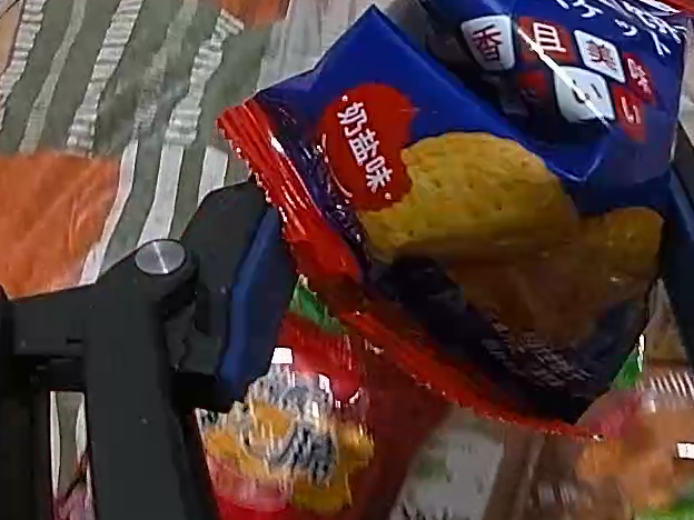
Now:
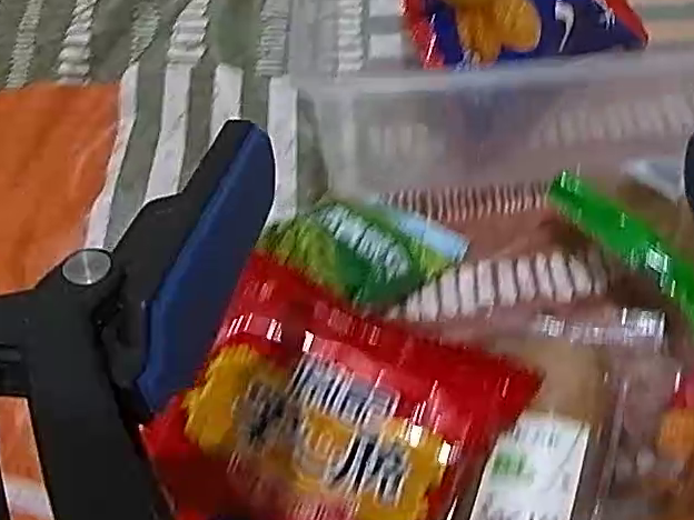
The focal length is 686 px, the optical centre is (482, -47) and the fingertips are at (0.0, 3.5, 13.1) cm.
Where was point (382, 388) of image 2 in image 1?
[319, 386]
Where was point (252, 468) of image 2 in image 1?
[205, 447]
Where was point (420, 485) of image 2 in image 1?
[348, 470]
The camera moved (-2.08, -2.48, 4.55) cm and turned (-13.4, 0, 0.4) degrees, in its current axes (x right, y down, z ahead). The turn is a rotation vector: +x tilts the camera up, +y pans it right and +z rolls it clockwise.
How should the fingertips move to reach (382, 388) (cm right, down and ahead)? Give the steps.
In image 1: (319, 386)
Lens distortion: significant, but it mostly cancels in the depth
Corrected for the turn = (319, 386) rotated by (13.4, 0, -0.4) degrees = (339, 188)
Shift in y = 188 - 388 = -200 px
Pixels from centre = 188 - (-47) = 235 px
Depth = (focal length * move down - pixels from centre * move ahead) / shift = (686 * (-2.48) - 235 * 4.55) / (-200) = (-1701.28 - 1069.25) / (-200) = -2770.53 / (-200) = 13.9 cm
Right of the camera ≈ -2.4 cm
Down from the camera ≈ 10.5 cm
Offset = (right, down, depth) - fingertips = (-2.4, 10.5, 13.9) - (0.0, 3.5, 13.1) = (-2.4, 7.0, 0.8) cm
Would the fingertips close on that exact spot? no
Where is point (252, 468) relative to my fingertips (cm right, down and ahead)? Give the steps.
In image 1: (205, 447)
Lens distortion: significant, but it mostly cancels in the depth
Corrected for the turn = (205, 447) rotated by (13.4, 0, -0.4) degrees = (242, 237)
Shift in y = 237 - 468 = -231 px
Pixels from centre = 237 - (-47) = 284 px
Depth = (focal length * move down - pixels from centre * move ahead) / shift = (686 * (-2.48) - 284 * 4.55) / (-231) = (-1701.28 - 1292.2) / (-231) = -2993.48 / (-231) = 13.0 cm
Right of the camera ≈ -5.8 cm
Down from the camera ≈ 13.1 cm
Offset = (right, down, depth) - fingertips = (-5.8, 13.1, 13.0) - (0.0, 3.5, 13.1) = (-5.8, 9.6, -0.1) cm
Would the fingertips close on that exact spot? no
